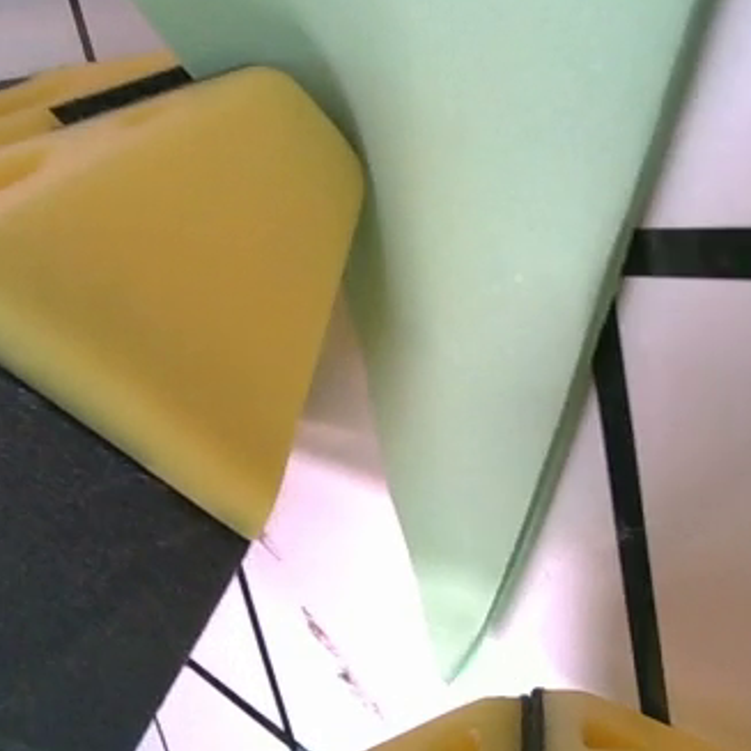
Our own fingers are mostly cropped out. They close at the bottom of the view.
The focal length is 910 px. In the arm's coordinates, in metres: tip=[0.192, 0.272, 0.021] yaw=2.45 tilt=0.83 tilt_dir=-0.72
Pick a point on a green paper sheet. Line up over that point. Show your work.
Green paper sheet: at (485, 10)
Spot straight below the gripper: (601, 697)
Gap right in the picture: about -0.011 m
Gap up in the picture: about 0.069 m
Picture right, in the arm's axes = (cos(yaw), sin(yaw)) = (cos(2.45), sin(2.45)) = (-0.770, 0.638)
Picture up, in the arm's axes = (-sin(yaw), cos(yaw)) = (-0.638, -0.770)
Move = gap right * picture right + gap up * picture up = -0.011 * (-0.770, 0.638) + 0.069 * (-0.638, -0.770) = (-0.036, -0.060) m
New position = tip + move = (0.192, 0.272) + (-0.036, -0.060) = (0.156, 0.212) m
Length of the move = sqrt((-0.036)^2 + (-0.060)^2) = 0.070 m
Already lined up (within 0.02 m)? 0.070 >= 0.02, so no
